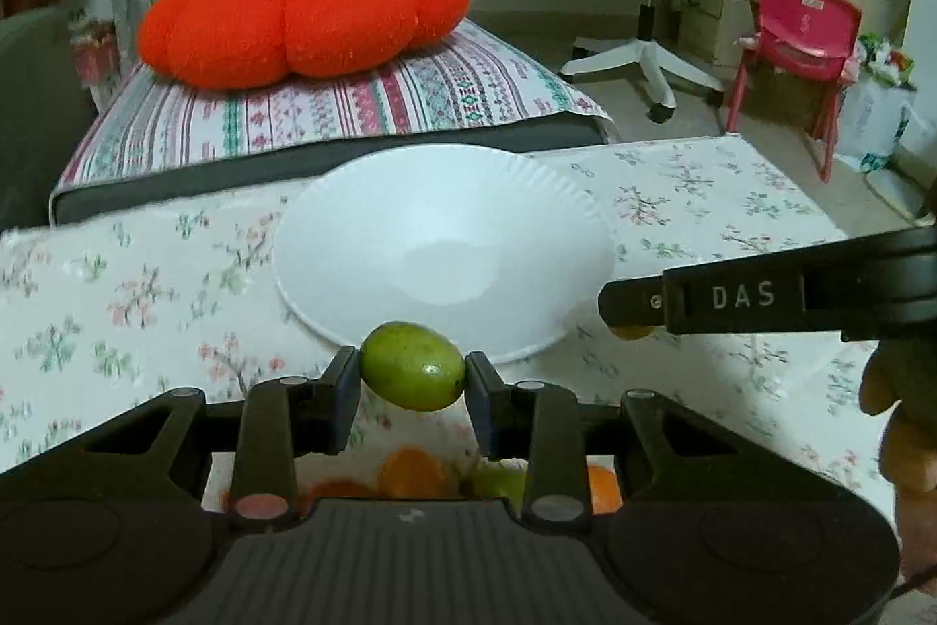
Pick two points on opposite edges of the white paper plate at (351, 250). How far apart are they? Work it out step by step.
Real size ≈ 20.8 cm
Opposite edges: (276, 229), (612, 271)
Apparent size = √((612 − 276)² + (271 − 229)²) = 339 px
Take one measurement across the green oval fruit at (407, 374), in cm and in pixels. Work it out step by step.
Real size ≈ 2.6 cm
Opposite edges: (393, 405), (430, 328)
Apparent size = √((430 − 393)² + (405 − 328)²) = 85 px
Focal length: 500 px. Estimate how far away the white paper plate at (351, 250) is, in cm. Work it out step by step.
Depth = focal length × real size ÷ apparent size = 500 × 20.8 ÷ 339 = 30.7 cm
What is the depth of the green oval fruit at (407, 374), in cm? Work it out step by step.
Depth = focal length × real size ÷ apparent size = 500 × 2.6 ÷ 85 = 15.3 cm
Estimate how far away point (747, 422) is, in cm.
22.8
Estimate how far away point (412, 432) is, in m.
0.243
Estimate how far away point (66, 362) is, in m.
0.269
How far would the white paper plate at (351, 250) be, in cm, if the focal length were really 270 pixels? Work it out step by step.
Depth = focal length × real size ÷ apparent size = 270 × 20.8 ÷ 339 = 16.6 cm
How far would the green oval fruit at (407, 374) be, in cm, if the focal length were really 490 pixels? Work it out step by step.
Depth = focal length × real size ÷ apparent size = 490 × 2.6 ÷ 85 = 15.0 cm
